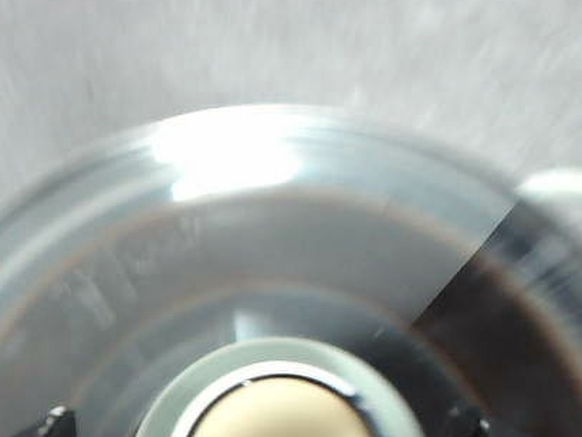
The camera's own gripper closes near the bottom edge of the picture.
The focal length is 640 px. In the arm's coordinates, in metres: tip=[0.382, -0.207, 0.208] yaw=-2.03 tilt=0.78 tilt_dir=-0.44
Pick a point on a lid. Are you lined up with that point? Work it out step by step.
Lid: pixel (206, 231)
Where the gripper would land if lowered vertically: (263, 427)
Gap right in the picture ≈ -0.022 m
Gap up in the picture ≈ 0.087 m
Picture right, in the arm's axes = (cos(yaw), sin(yaw)) = (cos(-2.03), sin(-2.03)) = (-0.443, -0.896)
Picture up, in the arm's axes = (-sin(yaw), cos(yaw)) = (0.896, -0.443)
Move = gap right × picture right + gap up × picture up = -0.022 × (-0.443, -0.896) + 0.087 × (0.896, -0.443) = (0.088, -0.019) m
Target = tip + move = (0.382, -0.207) + (0.088, -0.019) = (0.470, -0.226) m
Distance to move = √(0.088² + (-0.019)²) = 0.090 m
Lined up (within 0.02 m)? 0.090 ≥ 0.02, so no
